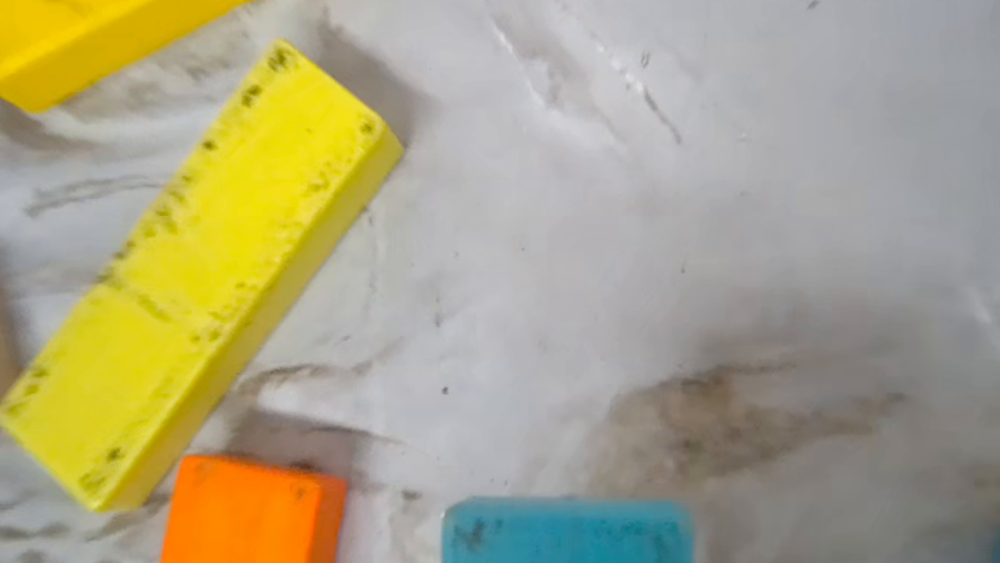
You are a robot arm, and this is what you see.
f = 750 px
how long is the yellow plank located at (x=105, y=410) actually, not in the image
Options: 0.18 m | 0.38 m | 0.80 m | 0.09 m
0.09 m
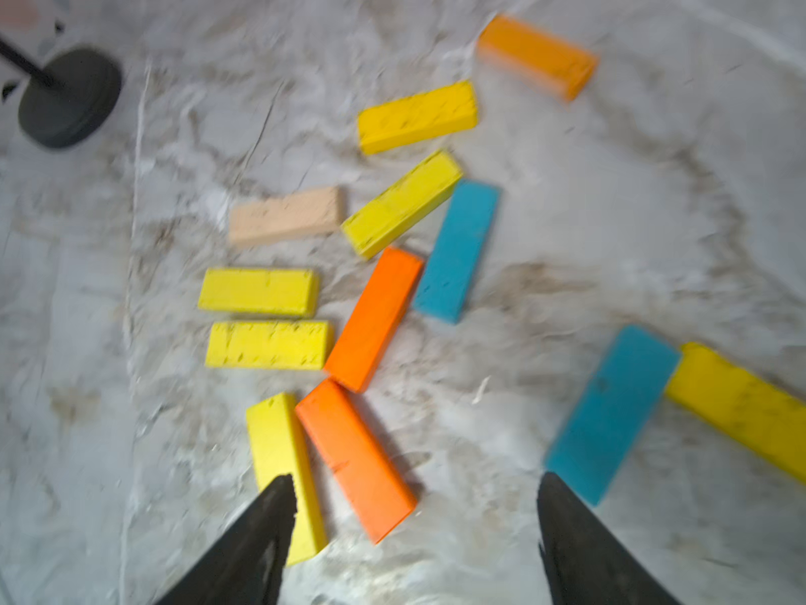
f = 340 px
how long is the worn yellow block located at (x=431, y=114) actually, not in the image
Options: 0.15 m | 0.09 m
0.09 m
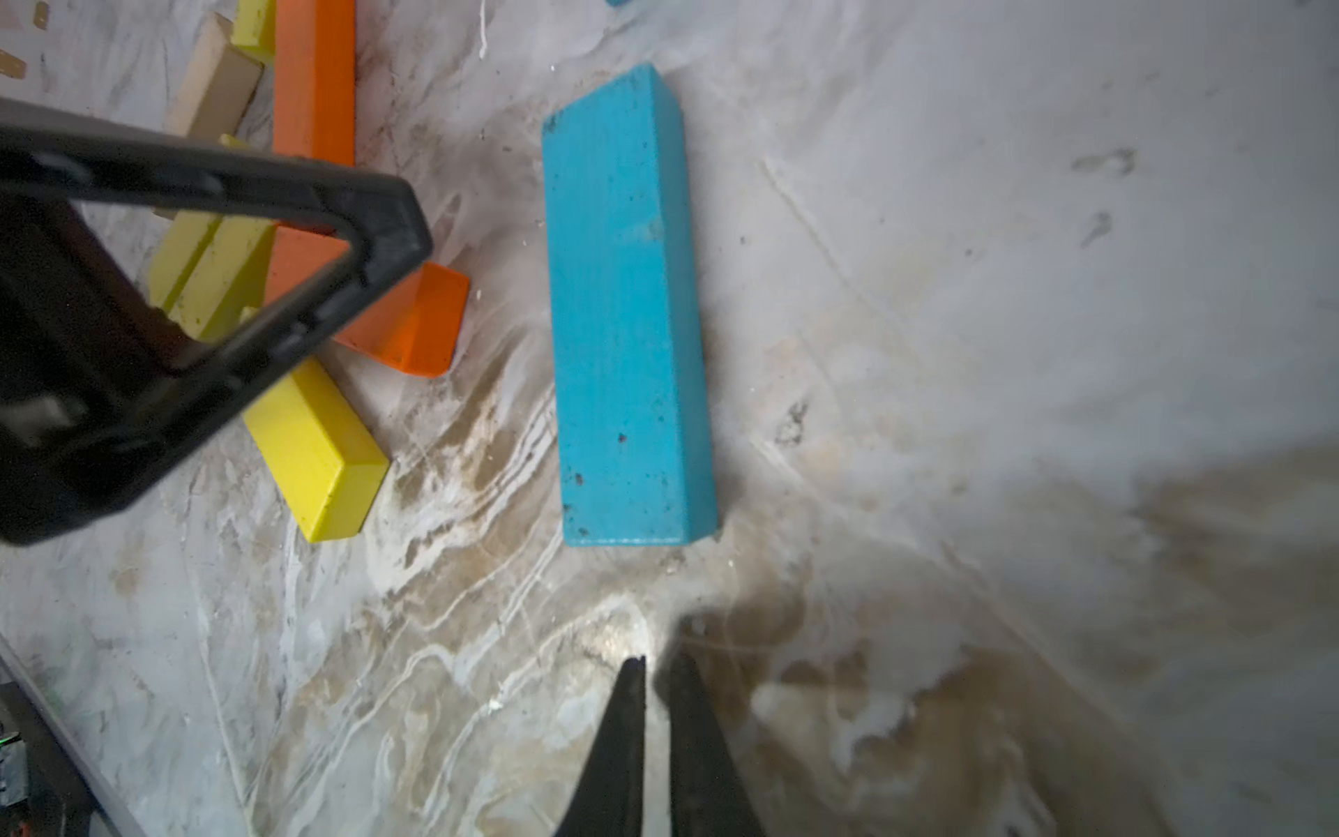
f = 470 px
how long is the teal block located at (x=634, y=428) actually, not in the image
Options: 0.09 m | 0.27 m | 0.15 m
0.09 m
